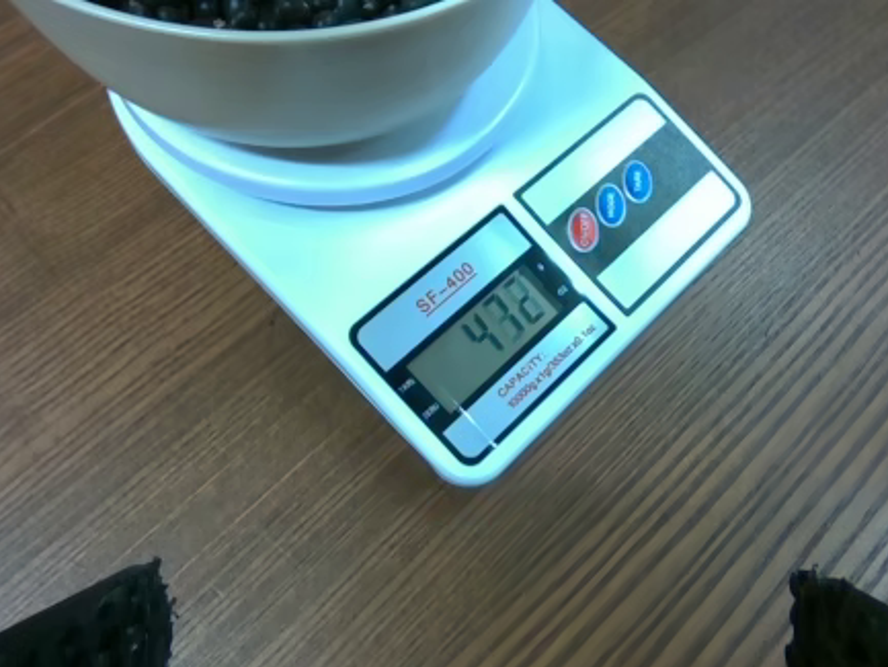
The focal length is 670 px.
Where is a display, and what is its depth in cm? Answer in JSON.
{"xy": [507, 317], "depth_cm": 21.1}
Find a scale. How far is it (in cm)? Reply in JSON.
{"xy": [476, 245], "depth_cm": 21.4}
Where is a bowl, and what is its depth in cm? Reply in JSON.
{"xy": [320, 85], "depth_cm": 14.7}
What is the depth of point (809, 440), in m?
0.234
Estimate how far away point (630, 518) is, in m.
0.218
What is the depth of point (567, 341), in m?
0.214
